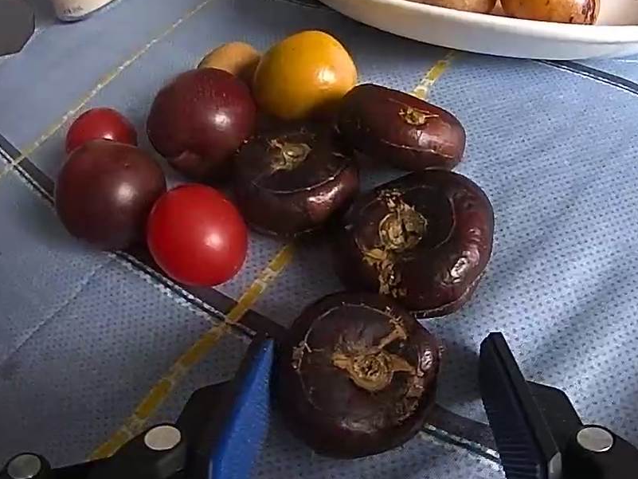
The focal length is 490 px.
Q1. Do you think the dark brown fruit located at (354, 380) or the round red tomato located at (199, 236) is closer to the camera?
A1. The dark brown fruit.

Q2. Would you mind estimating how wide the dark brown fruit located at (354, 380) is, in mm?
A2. 36mm.

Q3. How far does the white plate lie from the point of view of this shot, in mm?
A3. 179mm.

